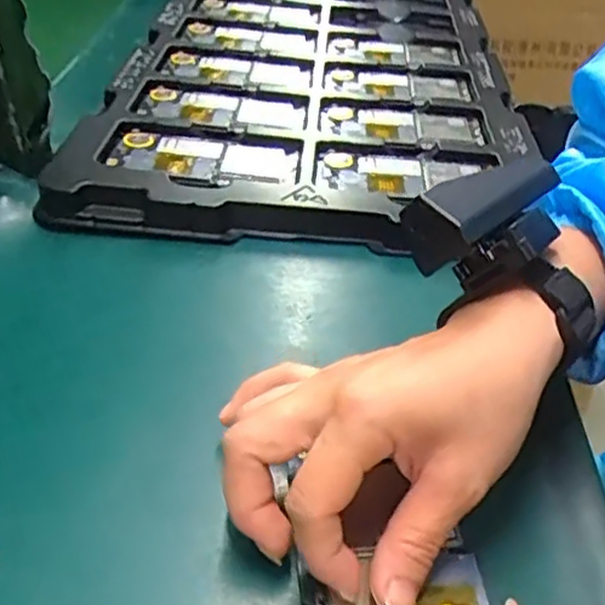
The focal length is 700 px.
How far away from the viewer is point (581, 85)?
35.2 centimetres

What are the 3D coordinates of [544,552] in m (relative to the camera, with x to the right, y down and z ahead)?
(0.097, 0.099, 0.270)

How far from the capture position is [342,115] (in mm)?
571

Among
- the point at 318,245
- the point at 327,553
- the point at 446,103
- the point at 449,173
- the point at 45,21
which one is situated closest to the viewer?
the point at 327,553

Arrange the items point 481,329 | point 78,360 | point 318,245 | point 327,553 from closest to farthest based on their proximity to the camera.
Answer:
point 327,553 < point 481,329 < point 78,360 < point 318,245

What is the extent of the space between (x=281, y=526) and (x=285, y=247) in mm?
221

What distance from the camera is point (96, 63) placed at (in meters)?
0.676

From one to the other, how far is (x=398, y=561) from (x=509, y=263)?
0.406 ft

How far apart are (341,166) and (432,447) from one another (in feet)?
0.995

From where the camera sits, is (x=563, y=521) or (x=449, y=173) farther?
(x=449, y=173)

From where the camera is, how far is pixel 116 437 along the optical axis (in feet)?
1.117

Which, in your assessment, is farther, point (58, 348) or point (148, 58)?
point (148, 58)

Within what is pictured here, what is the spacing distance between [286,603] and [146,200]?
0.264 metres

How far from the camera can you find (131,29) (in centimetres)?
73.9

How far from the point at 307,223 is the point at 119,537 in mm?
218

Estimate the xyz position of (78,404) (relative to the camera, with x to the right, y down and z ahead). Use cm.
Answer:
(-11.0, 5.0, 34.6)

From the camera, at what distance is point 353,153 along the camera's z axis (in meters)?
0.517

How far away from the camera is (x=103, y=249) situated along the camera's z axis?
1.399ft

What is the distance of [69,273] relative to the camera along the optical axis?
1.324ft

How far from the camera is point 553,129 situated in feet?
3.842

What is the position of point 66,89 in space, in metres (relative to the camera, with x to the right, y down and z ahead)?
(-0.204, -0.184, 0.624)

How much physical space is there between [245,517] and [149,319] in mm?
171

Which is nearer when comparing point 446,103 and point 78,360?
point 78,360
